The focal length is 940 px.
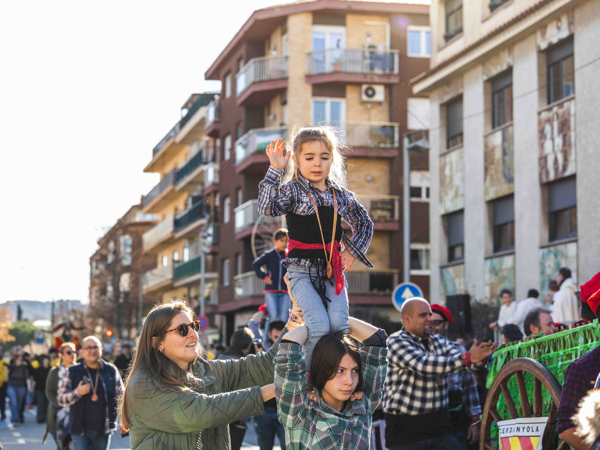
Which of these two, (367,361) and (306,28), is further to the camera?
(306,28)

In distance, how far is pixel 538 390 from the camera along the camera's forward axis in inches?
264

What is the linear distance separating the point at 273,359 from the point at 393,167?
35928mm

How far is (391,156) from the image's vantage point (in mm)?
40898

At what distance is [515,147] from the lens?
79.3 ft

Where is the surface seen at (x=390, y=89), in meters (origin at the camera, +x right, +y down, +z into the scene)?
(4.06, -6.08, 41.99)

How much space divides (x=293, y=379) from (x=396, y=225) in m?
35.4

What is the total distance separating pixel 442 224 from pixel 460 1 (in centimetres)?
674

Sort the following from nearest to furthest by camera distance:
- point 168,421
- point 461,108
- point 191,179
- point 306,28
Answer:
point 168,421, point 461,108, point 306,28, point 191,179

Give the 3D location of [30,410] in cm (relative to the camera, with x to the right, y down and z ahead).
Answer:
(-981, 675, 3407)

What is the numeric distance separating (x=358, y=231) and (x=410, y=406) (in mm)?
2435

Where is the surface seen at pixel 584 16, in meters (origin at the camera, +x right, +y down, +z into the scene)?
(6.43, -4.72, 21.30)

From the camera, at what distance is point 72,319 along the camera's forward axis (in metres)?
77.7

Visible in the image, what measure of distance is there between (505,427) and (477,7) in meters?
21.4

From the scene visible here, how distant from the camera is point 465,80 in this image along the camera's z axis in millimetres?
27188

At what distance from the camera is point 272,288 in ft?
39.0

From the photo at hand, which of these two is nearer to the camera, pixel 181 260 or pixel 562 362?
pixel 562 362

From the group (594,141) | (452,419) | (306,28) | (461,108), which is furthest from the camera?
(306,28)

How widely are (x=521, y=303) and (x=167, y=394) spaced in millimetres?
13402

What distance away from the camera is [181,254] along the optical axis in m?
64.6

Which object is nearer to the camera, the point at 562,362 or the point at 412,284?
the point at 562,362

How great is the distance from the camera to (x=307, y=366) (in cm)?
523

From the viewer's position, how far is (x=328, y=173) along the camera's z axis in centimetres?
555
